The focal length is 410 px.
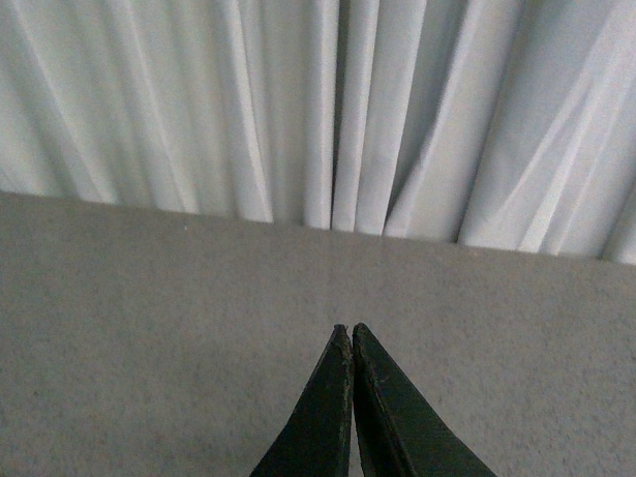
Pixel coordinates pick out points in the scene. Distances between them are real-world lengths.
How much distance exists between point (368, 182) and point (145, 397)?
0.350 meters

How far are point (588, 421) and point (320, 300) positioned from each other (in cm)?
27.5

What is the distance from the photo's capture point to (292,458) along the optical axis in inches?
2.35

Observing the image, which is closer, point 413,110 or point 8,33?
point 413,110

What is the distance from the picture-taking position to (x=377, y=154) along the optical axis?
50.2cm

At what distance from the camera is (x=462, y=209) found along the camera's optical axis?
55.5cm

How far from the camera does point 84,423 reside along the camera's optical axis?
13.58 inches

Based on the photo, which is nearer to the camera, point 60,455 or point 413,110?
point 60,455

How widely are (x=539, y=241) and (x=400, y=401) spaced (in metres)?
0.539

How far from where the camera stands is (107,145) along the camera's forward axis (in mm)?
619

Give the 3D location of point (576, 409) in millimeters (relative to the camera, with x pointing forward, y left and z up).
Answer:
(352, -225, -148)

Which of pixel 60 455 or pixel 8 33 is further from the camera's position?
pixel 8 33

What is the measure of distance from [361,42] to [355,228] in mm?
249

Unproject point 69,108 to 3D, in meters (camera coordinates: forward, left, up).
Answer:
(0.570, 0.345, 0.181)

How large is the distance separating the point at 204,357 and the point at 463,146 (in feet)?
1.246

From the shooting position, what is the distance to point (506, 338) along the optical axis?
0.421 meters

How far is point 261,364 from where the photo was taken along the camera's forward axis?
1.304ft

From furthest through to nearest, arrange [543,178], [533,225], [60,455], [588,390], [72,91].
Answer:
1. [72,91]
2. [533,225]
3. [543,178]
4. [588,390]
5. [60,455]

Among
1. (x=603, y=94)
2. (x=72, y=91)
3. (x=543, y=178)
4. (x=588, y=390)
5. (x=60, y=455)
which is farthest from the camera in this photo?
(x=72, y=91)

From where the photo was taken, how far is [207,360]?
1.320 feet

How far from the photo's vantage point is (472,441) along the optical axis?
12.97 inches

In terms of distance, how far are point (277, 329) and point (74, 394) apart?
196 mm

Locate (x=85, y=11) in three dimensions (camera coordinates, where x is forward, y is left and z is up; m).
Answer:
(0.504, 0.286, 0.278)
